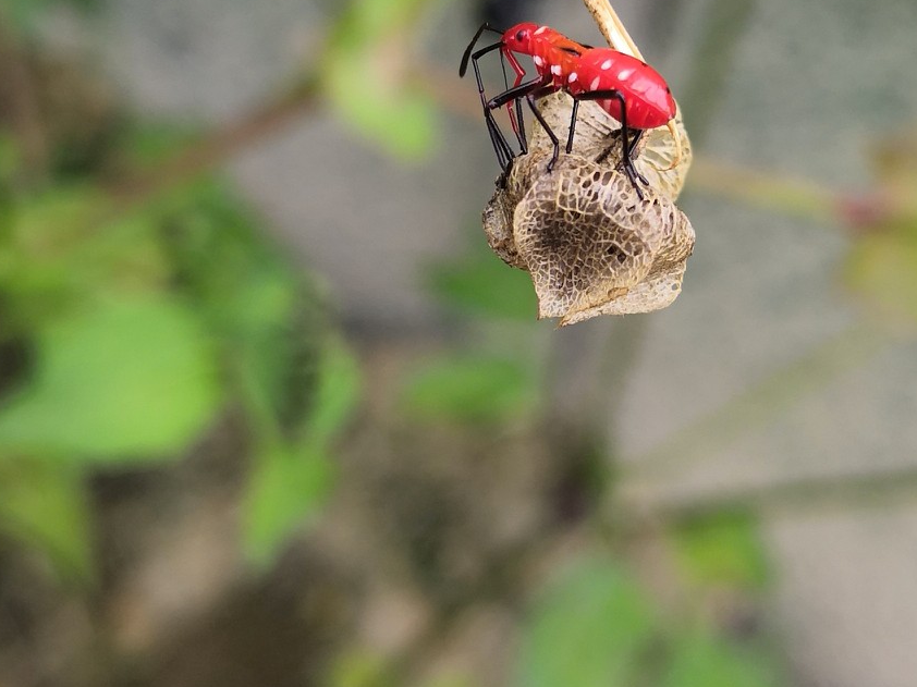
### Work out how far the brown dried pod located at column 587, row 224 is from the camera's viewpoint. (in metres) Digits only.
0.092

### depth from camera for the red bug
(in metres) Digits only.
0.094

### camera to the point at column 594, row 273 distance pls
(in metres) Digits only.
0.092

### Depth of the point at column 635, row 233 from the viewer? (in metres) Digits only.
0.091

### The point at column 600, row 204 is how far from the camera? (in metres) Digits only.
0.092

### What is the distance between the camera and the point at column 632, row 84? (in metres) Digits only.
0.089

